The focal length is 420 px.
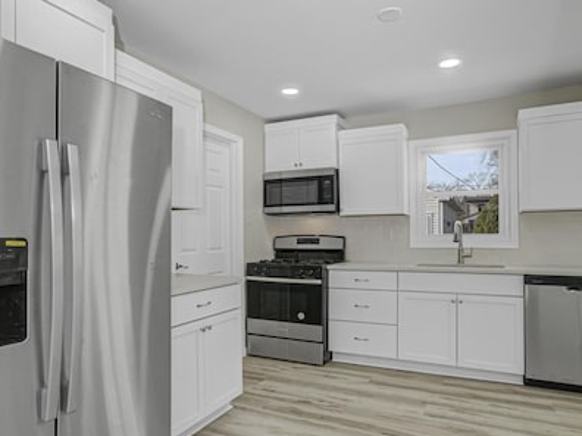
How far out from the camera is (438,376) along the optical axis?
134 inches

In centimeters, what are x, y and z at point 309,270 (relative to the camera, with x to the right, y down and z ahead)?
(17, 49, 381)

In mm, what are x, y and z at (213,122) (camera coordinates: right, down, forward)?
(-682, -845, 3803)

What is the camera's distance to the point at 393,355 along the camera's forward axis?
11.7 feet

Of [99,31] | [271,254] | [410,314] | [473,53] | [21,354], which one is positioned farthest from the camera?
[271,254]

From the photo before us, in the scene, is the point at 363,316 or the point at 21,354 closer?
the point at 21,354

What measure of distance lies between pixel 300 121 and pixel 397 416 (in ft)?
9.47

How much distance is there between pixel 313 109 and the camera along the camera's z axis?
4.29 metres

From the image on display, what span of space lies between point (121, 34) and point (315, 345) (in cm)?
282

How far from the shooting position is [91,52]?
216 cm

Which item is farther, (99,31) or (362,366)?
(362,366)

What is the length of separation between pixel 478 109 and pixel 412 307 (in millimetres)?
1978

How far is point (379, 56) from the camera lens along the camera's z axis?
304 cm

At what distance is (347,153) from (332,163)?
17 centimetres

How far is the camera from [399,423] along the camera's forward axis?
98.8 inches

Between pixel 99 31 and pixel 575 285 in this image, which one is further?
pixel 575 285

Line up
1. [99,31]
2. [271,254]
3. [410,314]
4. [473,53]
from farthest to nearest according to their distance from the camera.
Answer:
[271,254] > [410,314] > [473,53] > [99,31]

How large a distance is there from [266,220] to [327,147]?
3.42ft

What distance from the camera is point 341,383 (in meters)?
3.23

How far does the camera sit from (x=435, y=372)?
3474 mm

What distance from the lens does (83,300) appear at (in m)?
1.45

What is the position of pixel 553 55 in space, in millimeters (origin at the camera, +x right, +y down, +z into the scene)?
(1867, -1153, 2990)

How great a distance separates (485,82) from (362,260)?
78.4 inches
